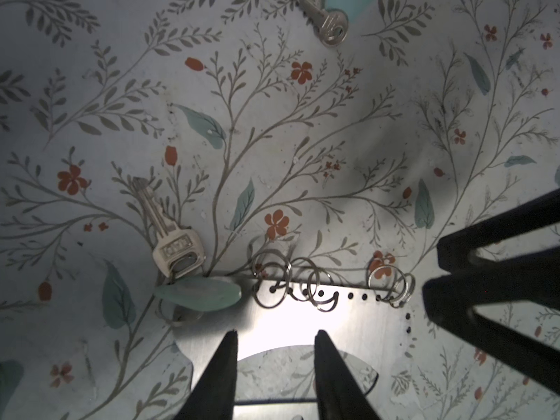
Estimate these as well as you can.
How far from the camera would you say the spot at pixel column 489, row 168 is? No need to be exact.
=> 19 cm or so.
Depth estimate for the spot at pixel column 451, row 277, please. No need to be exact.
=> Approximately 9 cm.
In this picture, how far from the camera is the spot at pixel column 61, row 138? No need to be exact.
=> The depth is 11 cm.
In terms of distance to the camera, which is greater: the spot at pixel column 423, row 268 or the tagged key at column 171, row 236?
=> It's the spot at pixel column 423, row 268.
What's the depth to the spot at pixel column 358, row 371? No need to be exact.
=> The spot at pixel column 358, row 371 sits about 15 cm away.
